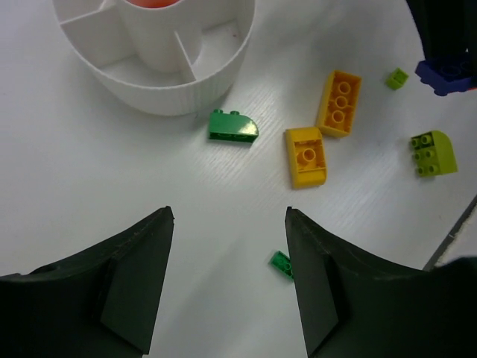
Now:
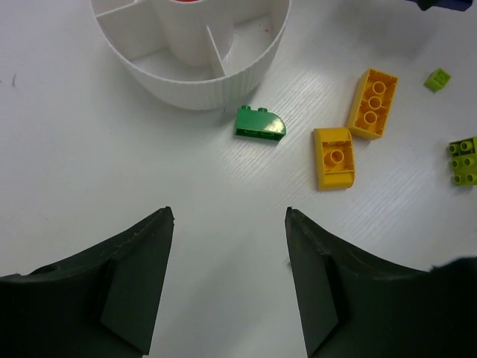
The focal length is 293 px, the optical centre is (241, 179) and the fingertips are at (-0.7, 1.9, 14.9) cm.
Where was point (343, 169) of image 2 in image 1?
[316, 167]
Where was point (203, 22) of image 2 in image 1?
[172, 28]
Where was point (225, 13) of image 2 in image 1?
[193, 19]
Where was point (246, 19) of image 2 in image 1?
[214, 25]
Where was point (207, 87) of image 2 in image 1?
[179, 92]
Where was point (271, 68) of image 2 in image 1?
[241, 72]
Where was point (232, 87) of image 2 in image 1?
[204, 92]
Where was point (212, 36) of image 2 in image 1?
[180, 42]
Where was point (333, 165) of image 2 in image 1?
[306, 163]
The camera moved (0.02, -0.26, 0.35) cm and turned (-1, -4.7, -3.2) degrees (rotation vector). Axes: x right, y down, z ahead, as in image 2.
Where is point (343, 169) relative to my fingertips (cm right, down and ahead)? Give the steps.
Same point in image 1: (316, 167)
Lens distortion: small
Without the rotation = (316, 167) rotated by (1, 4.7, 3.2) degrees = (343, 167)
Shift in y = 167 - 169 = -2 px, too small to triangulate
Depth ≈ 28.4 cm
Right of the camera = (x - centre x) × depth / focal length = (343 - 241) × 28.4 / 293 = 9.9 cm
Down from the camera = (y - centre y) × depth / focal length = (169 - 179) × 28.4 / 293 = -1.0 cm
From the fingertips = (right, down, depth) - fingertips = (9.9, -1.0, 28.4) - (-0.7, 1.9, 14.9) = (10.6, -2.9, 13.5) cm
Between the fingers? no
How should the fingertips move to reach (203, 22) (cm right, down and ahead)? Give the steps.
Same point in image 1: (172, 28)
Lens distortion: small
Without the rotation = (172, 28) rotated by (1, 4.7, 3.2) degrees = (205, 21)
Shift in x = 205 - 203 = 2 px, too small to triangulate
Depth ≈ 20.7 cm
Right of the camera = (x - centre x) × depth / focal length = (203 - 241) × 20.7 / 293 = -2.7 cm
Down from the camera = (y - centre y) × depth / focal length = (22 - 179) × 20.7 / 293 = -11.1 cm
From the fingertips = (right, down, depth) - fingertips = (-2.7, -11.1, 20.7) - (-0.7, 1.9, 14.9) = (-2.0, -13.0, 5.8) cm
Between the fingers? no
